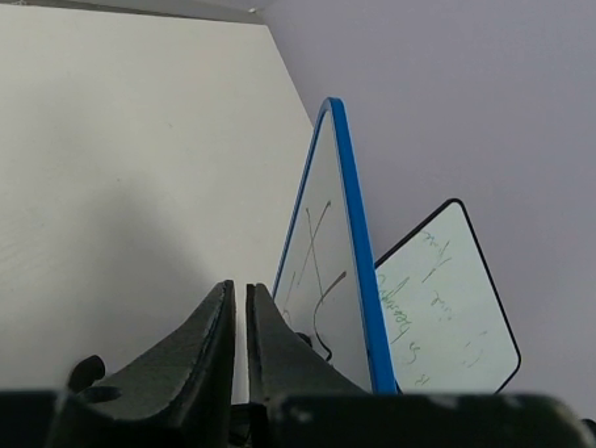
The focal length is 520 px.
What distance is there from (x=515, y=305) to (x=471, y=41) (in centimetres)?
43.1

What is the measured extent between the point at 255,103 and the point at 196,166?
0.22m

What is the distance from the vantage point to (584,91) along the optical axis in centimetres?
76.1

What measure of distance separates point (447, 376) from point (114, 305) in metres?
0.54

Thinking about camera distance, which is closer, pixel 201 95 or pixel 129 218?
pixel 129 218

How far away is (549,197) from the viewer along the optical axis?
2.682ft

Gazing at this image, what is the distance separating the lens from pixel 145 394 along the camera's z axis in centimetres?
7.0

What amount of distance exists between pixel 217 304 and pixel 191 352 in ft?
0.10

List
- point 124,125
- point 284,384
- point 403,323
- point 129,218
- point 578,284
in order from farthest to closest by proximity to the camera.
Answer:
point 578,284
point 403,323
point 124,125
point 129,218
point 284,384

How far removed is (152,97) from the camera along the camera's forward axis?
0.39 m

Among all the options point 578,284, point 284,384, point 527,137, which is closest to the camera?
point 284,384

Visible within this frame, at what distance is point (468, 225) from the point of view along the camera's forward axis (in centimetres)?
69.1

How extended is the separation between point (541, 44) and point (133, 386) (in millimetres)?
820

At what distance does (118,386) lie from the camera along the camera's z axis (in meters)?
0.07

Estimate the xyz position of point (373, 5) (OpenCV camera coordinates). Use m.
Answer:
(0.111, -0.325, 0.783)

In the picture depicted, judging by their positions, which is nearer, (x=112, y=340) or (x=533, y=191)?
(x=112, y=340)

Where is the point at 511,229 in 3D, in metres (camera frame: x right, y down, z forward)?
(0.338, 0.009, 0.846)

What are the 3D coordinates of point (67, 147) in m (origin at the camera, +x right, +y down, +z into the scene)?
(-0.128, -0.042, 0.278)

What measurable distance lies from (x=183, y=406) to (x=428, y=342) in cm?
64.2

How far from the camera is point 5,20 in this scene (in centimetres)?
27.0

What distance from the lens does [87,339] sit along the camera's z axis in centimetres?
24.2

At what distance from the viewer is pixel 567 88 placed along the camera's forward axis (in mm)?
764
